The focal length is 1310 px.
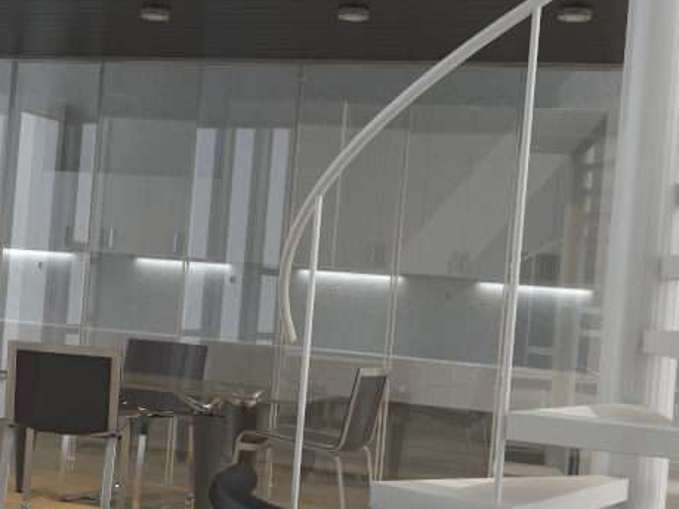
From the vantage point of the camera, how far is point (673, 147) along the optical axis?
3.66m

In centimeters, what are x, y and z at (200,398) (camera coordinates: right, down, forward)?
(-87, 91, 818)

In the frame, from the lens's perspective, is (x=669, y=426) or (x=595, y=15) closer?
(x=669, y=426)

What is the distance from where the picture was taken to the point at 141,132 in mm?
8368

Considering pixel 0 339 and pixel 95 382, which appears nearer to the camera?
pixel 95 382

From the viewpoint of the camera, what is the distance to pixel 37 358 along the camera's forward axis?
6021 mm

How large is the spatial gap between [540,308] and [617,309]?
407 cm

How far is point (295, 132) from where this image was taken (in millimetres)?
8102

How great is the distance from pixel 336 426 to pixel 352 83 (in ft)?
6.83

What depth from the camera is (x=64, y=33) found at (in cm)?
769

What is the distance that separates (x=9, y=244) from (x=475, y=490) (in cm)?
609

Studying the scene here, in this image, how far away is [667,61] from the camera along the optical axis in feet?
12.0

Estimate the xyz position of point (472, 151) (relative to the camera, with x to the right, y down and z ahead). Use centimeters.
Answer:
(77, -60, 788)

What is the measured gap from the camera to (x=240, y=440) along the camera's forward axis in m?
6.48

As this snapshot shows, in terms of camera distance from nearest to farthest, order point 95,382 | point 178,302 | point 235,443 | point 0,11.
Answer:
point 95,382
point 235,443
point 0,11
point 178,302

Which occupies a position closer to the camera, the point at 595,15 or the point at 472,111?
the point at 595,15

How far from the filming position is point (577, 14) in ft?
21.0

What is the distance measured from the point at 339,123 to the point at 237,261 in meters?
1.05

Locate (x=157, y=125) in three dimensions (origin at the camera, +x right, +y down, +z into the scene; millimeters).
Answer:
(-1164, -830, 8356)

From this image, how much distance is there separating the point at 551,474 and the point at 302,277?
1851 millimetres

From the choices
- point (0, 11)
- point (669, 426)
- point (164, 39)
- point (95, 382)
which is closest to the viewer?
point (669, 426)

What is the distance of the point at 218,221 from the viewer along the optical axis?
823 cm

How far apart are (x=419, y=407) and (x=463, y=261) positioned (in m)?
0.90
